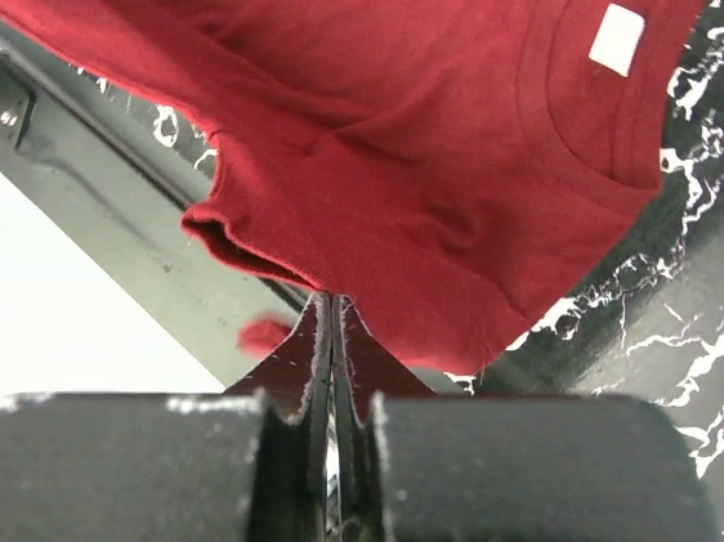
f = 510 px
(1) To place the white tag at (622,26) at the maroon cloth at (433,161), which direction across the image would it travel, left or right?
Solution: left
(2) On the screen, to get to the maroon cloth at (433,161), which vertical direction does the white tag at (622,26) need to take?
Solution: down
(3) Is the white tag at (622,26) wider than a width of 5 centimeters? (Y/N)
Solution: N
